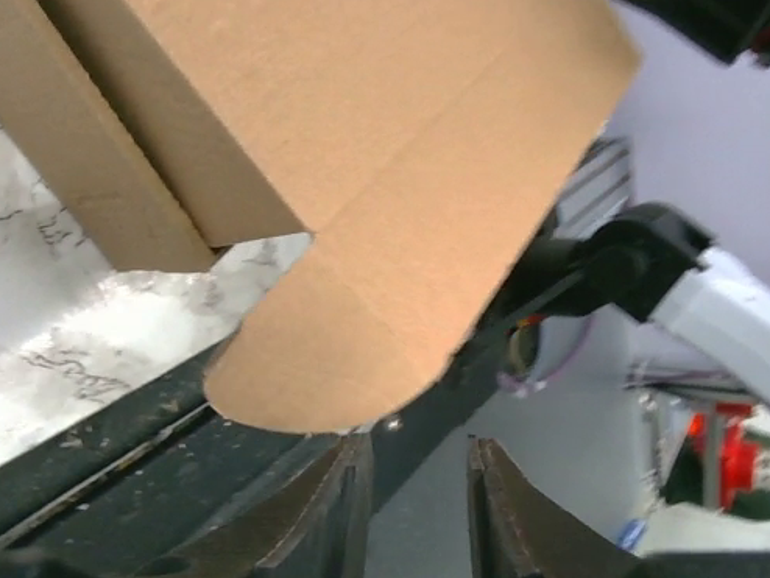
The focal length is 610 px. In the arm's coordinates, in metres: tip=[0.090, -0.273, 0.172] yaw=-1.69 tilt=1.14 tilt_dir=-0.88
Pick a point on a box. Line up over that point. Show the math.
Box: pixel (407, 128)
Spot straight below the gripper: (279, 421)
Error right in the picture ≈ 0.058 m
Error up in the picture ≈ 0.091 m
Picture right, in the arm's axes = (cos(yaw), sin(yaw)) = (cos(-1.69), sin(-1.69)) = (-0.119, -0.993)
Picture up, in the arm's axes = (-sin(yaw), cos(yaw)) = (0.993, -0.119)
Move = error right * picture right + error up * picture up = 0.058 * (-0.119, -0.993) + 0.091 * (0.993, -0.119) = (0.083, -0.068) m
Target = tip + move = (0.090, -0.273) + (0.083, -0.068) = (0.173, -0.341) m
Length of the move = sqrt(0.083^2 + (-0.068)^2) = 0.107 m
Lined up before the move (within 0.02 m)? 0.107 >= 0.02, so no
